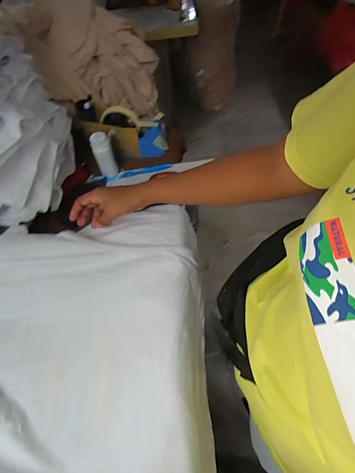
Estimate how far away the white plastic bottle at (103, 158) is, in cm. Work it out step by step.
Opposite edges: (96, 131), (111, 178)
Actual size: about 10.6 cm
Size in the image = sqrt((111 - 96)^2 + (178 - 131)^2) = 49 px
Focal length: about 270 px
Distance = focal length * actual size / size in the image = 270 * 10.6 / 49 = 58.4 cm
